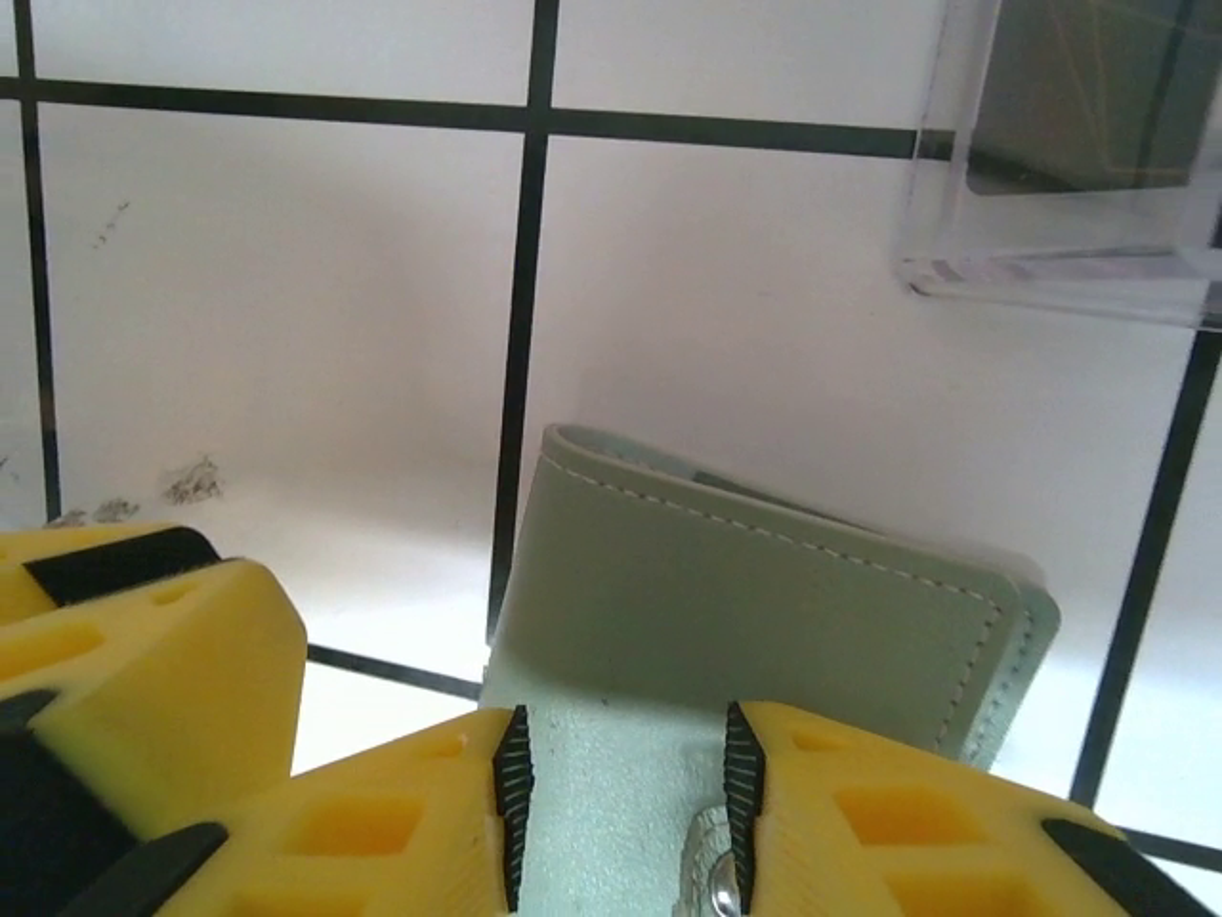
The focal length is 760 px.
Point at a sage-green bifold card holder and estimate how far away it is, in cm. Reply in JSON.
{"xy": [669, 583], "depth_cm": 11.2}
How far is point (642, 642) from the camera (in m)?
0.114
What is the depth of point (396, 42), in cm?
12.1
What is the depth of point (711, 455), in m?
0.122
